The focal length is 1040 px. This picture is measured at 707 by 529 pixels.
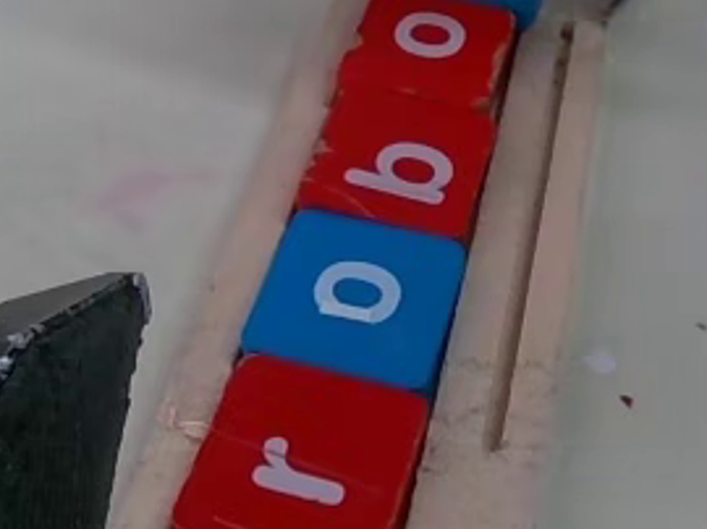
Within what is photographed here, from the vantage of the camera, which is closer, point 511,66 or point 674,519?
point 674,519

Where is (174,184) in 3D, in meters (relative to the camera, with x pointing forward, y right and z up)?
(0.191, -0.033, 0.015)

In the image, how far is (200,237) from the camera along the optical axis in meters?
0.185

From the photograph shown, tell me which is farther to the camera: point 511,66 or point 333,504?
point 511,66

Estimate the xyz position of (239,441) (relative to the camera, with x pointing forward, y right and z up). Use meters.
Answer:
(0.153, -0.017, -0.026)

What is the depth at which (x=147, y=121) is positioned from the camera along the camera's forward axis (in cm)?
20.0

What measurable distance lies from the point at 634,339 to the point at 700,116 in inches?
2.24

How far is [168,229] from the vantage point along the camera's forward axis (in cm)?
18.5

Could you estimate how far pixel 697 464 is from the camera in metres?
0.154

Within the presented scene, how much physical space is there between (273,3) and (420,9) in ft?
0.105

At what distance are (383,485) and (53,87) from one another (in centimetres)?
10.7

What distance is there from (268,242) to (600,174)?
0.207 feet

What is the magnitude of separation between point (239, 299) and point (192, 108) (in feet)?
0.157

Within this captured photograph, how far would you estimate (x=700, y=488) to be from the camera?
152mm

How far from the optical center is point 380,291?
0.561ft

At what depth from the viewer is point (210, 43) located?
21.4 centimetres

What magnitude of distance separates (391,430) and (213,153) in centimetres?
6.9

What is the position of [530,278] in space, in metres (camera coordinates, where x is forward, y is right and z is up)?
(0.174, 0.030, -0.002)

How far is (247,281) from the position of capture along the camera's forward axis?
0.578 feet

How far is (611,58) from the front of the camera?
210mm
